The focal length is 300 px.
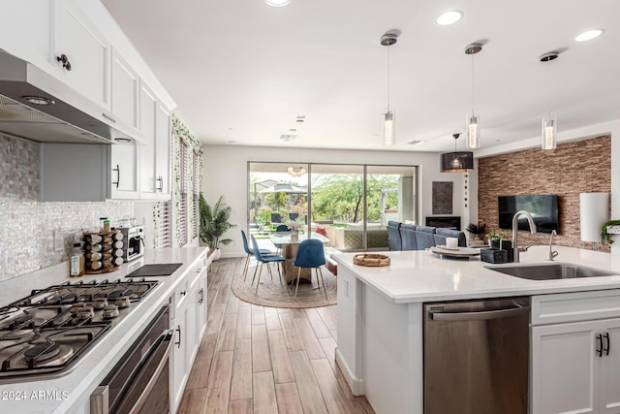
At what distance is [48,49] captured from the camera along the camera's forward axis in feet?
3.72

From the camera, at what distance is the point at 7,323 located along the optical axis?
112 centimetres

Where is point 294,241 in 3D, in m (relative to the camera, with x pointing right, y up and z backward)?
(-0.25, -0.58, -5.00)

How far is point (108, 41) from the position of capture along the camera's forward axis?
1599mm

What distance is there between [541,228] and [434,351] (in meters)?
6.99

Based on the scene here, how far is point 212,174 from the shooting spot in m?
7.23

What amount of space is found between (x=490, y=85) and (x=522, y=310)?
2.96m

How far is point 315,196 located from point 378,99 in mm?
4077

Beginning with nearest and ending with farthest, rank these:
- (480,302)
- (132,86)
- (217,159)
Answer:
(480,302), (132,86), (217,159)

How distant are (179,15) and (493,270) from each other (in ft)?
9.41

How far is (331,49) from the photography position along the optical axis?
8.70 ft

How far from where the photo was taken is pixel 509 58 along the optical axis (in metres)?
2.87

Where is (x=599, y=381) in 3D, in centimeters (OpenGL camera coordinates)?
(168, -101, -175)

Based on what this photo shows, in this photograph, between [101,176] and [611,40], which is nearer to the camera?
[101,176]

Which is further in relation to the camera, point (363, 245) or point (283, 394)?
point (363, 245)

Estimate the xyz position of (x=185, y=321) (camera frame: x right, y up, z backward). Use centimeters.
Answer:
(-86, -79, -207)

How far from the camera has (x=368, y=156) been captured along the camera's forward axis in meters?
8.19

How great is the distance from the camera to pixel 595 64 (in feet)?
9.91

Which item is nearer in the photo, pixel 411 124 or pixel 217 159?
pixel 411 124

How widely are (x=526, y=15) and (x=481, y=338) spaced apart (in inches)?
88.7

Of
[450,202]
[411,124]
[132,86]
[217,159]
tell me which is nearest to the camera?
[132,86]

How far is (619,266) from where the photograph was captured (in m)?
2.11

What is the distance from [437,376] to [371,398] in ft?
2.13
